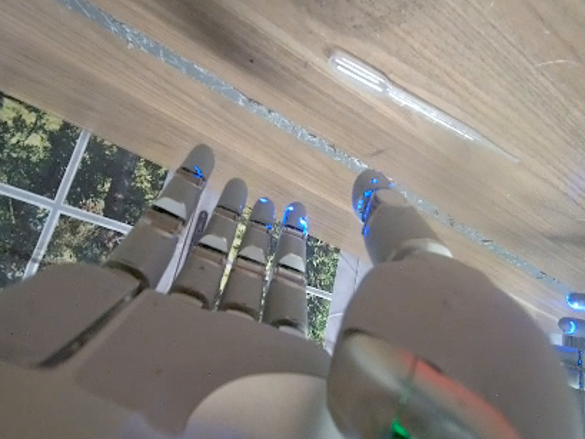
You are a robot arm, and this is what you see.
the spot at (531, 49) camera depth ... 0.162 m
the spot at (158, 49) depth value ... 0.243 m
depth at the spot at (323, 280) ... 0.580 m
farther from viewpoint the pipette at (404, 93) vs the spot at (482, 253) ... the spot at (482, 253)
